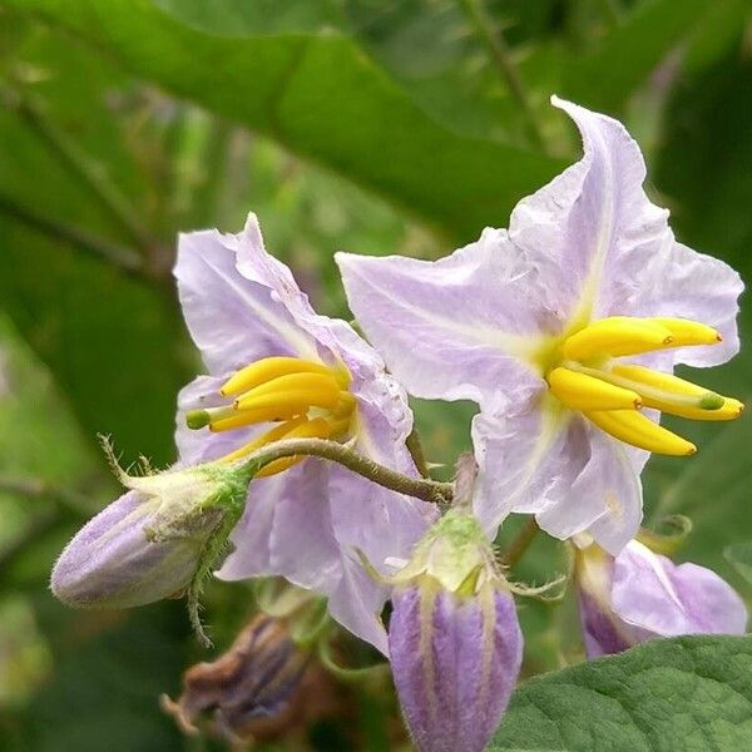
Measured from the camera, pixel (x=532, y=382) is 4.4 inches away.
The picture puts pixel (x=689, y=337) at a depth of 4.3 inches.
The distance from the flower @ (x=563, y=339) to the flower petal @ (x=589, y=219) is 0.3 inches.
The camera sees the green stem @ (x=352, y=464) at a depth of 4.3 inches.
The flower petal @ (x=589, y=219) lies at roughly 4.4 inches from the camera.
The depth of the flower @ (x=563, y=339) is 4.5 inches.
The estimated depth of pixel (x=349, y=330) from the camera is 4.4 inches.
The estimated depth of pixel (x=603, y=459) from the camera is 4.4 inches.
